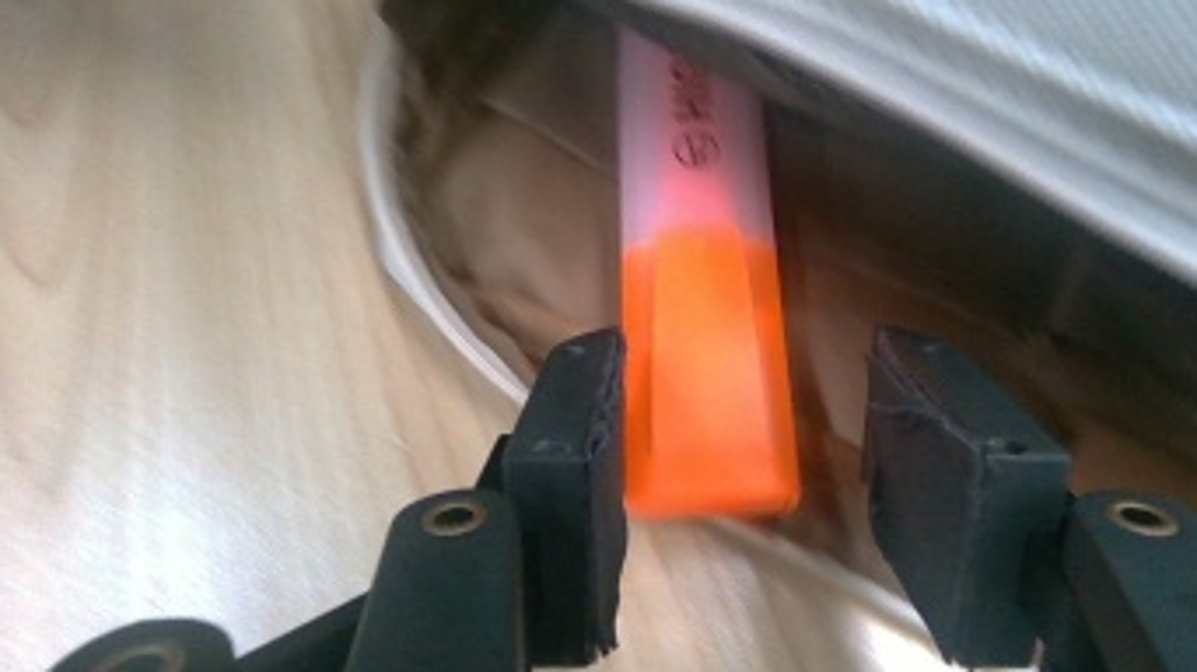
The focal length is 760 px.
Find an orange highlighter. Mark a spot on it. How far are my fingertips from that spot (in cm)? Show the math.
Where the fingertips would meet: pixel (741, 390), depth ≈ 11.2 cm
Orange highlighter: pixel (712, 425), depth ≈ 9.4 cm
Forward = object depth - fingertip depth = 9.4 - 11.2 = -1.8 cm
Right of the fingertips ≈ -0.5 cm
Down from the fingertips ≈ 0.3 cm
Straight-line distance = √(forward² + right² + down²) = √((-1.8)² + (-0.5)² + 0.3²) = 1.9 cm
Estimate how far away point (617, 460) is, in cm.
8.0
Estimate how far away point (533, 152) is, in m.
0.148
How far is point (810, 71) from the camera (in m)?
0.084
